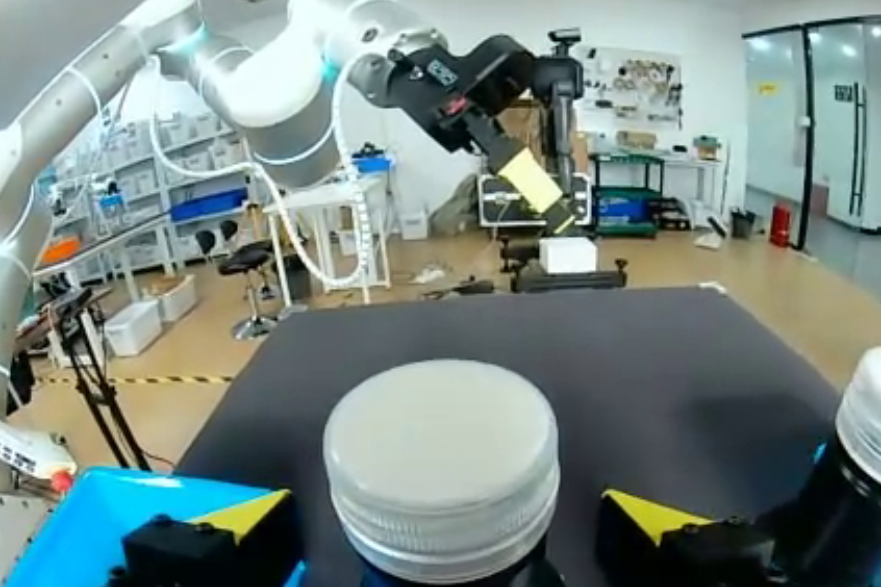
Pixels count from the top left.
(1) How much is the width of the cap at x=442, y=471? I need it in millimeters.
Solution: ~40 mm
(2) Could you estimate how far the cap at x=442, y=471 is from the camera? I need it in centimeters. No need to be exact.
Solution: ~7 cm
